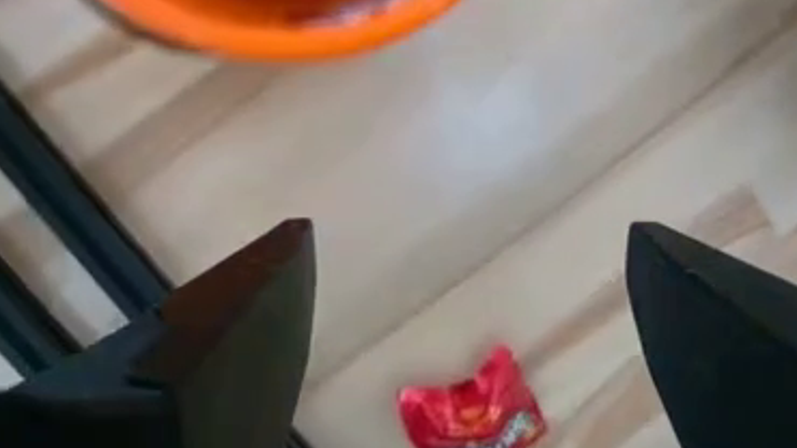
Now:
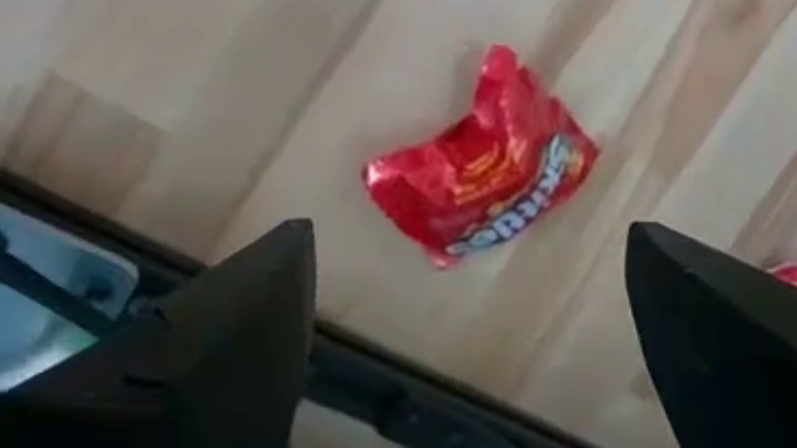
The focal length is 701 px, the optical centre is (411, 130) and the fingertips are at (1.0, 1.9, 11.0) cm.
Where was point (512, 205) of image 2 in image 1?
[481, 446]
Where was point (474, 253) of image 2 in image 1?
out of view
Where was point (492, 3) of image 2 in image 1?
[506, 317]
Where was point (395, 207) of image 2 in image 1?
[410, 421]
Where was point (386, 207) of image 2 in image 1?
[405, 419]
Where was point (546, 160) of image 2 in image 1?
[510, 425]
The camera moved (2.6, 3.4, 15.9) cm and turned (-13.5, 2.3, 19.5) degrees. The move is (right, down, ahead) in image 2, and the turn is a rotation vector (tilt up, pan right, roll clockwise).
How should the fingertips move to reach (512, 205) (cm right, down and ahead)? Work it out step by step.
Same point in image 1: (481, 446)
Lens distortion: small, but the point shifts too little to triangulate reliably
Depth by eye ≈ 23.5 cm
Right of the camera = (x - centre x) * depth / focal length = (512 - 411) * 23.5 / 701 = 3.4 cm
Down from the camera = (y - centre y) * depth / focal length = (205 - 130) * 23.5 / 701 = 2.5 cm
Offset = (right, down, depth) - fingertips = (3.4, 2.5, 23.5) - (1.0, 1.9, 11.0) = (2.4, 0.6, 12.5) cm
Between the fingers? no
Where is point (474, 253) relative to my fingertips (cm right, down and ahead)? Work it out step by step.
Same point in image 1: out of view, so can't triangulate
Depth by eye ≈ 25.0 cm
Right of the camera = (x - centre x) * depth / focal length = (474 - 411) * 25.0 / 701 = 2.2 cm
Down from the camera = (y - centre y) * depth / focal length = (253 - 130) * 25.0 / 701 = 4.4 cm
Offset = (right, down, depth) - fingertips = (2.2, 4.4, 25.0) - (1.0, 1.9, 11.0) = (1.2, 2.5, 14.0) cm
Between the fingers? no
